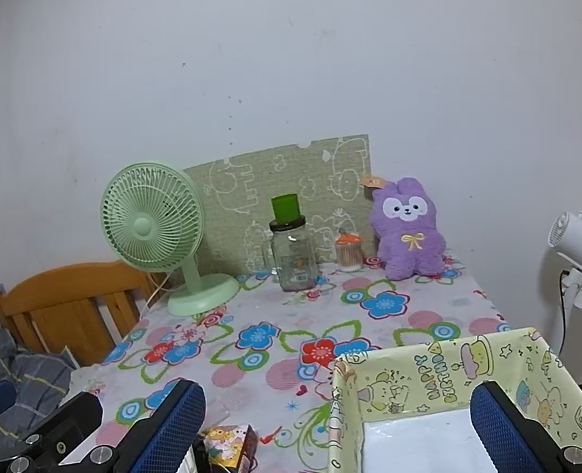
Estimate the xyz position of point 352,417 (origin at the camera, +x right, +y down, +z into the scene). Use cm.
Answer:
(4.9, 15.2, 24.7)

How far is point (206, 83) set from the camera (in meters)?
0.700

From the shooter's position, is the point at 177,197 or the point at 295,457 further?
the point at 177,197

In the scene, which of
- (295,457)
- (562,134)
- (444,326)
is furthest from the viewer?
(562,134)

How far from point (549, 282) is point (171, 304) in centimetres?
97.0

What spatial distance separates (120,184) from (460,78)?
0.725 m

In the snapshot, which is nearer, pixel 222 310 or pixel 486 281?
pixel 222 310

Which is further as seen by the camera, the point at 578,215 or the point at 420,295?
the point at 578,215

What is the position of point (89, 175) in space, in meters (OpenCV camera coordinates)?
(-0.561, -0.189, 0.797)

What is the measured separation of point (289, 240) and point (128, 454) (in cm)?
57.4

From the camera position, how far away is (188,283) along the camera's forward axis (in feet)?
2.316

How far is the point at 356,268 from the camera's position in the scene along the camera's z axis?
0.699 metres

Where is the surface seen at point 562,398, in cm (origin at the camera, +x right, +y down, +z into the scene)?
(20.7, 11.7, 16.8)

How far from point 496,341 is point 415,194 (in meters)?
0.454

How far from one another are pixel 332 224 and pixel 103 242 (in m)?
0.636

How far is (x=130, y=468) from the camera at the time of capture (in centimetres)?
5.9

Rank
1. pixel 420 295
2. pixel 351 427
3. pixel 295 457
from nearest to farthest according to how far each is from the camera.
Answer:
pixel 351 427 → pixel 295 457 → pixel 420 295

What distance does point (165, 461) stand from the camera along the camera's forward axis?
2.86 inches

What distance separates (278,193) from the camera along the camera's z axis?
756mm

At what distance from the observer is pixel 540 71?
1.856 feet

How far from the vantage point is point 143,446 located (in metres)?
0.068

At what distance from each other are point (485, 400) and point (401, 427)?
23.4cm

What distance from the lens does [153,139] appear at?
2.467 ft
